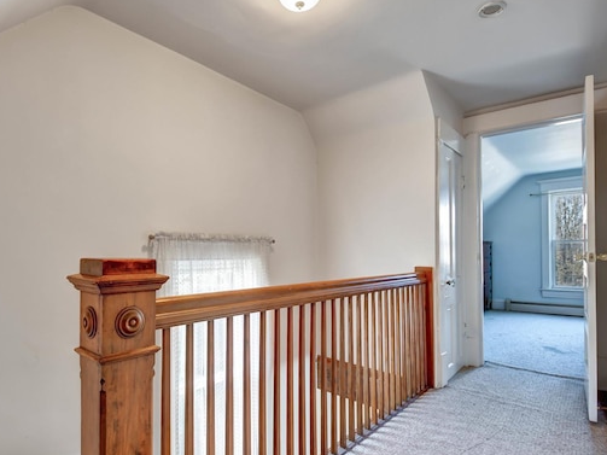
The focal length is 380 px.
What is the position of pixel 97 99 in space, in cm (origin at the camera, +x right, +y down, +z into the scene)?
(-119, -73, 207)

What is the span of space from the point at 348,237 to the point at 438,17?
1.85 meters

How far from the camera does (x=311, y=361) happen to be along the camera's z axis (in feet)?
5.65

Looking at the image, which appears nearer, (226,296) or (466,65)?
(226,296)

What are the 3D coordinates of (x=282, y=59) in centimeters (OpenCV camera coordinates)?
(-15, -116, 261)

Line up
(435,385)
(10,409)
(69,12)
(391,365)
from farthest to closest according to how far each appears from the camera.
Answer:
(435,385)
(391,365)
(69,12)
(10,409)

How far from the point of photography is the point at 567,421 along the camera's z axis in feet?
7.72

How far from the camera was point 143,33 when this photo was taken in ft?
7.42

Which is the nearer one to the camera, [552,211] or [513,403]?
[513,403]

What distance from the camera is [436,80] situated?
2.99 metres

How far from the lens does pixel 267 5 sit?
2.01 metres

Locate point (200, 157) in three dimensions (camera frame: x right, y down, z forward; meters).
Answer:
(-0.74, -0.50, 2.66)

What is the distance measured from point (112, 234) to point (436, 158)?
240 cm

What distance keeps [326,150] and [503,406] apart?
2.48m

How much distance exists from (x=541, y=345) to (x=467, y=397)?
2147 mm

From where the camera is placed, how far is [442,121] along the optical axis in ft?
10.2

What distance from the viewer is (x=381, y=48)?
8.20ft

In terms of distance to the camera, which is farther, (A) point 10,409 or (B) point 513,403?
(B) point 513,403

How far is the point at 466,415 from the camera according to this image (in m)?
2.41

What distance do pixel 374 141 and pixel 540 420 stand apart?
230 cm

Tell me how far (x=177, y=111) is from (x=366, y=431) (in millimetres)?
2323

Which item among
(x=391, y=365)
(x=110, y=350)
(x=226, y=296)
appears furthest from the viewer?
(x=391, y=365)

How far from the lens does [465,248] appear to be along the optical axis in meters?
3.60
